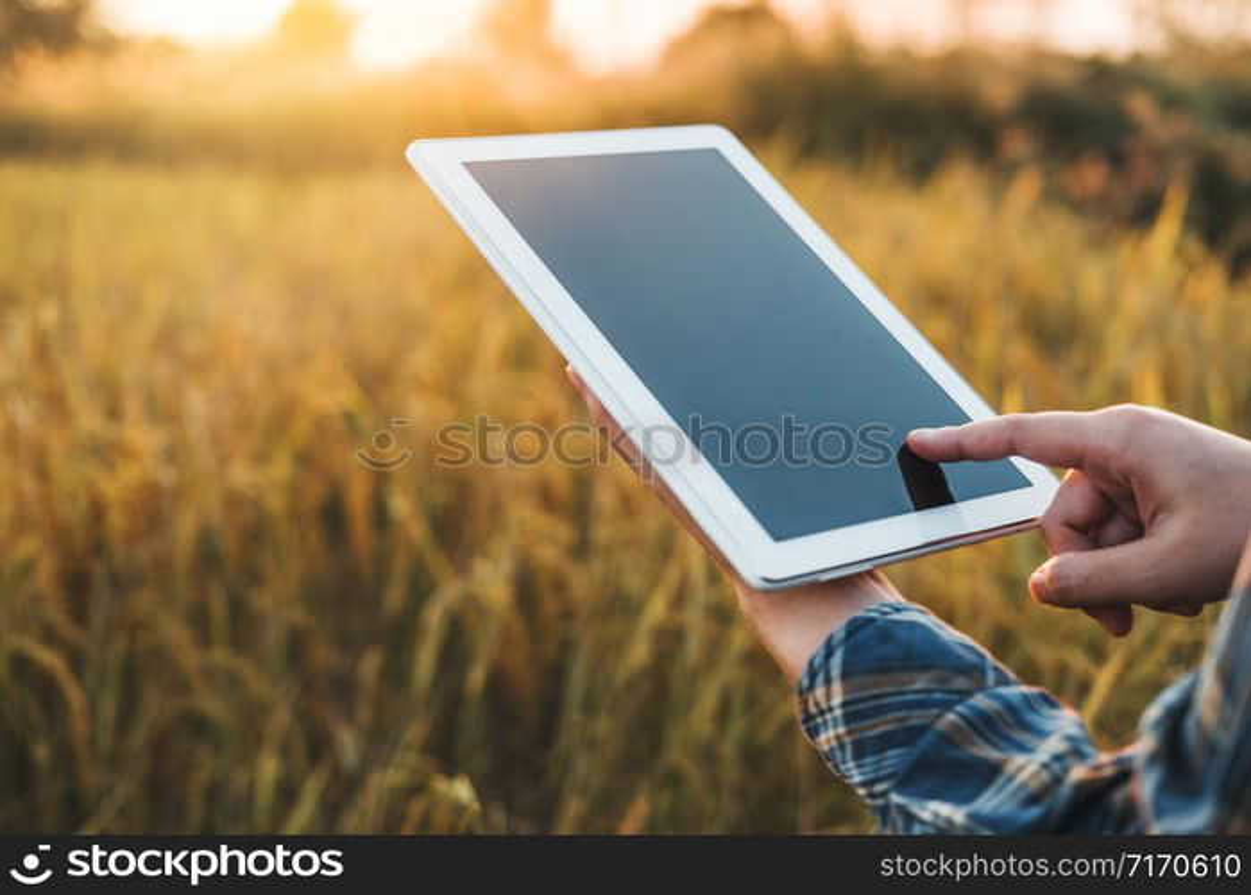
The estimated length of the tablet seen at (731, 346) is 25.0 centimetres.
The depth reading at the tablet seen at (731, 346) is 62.0 centimetres.
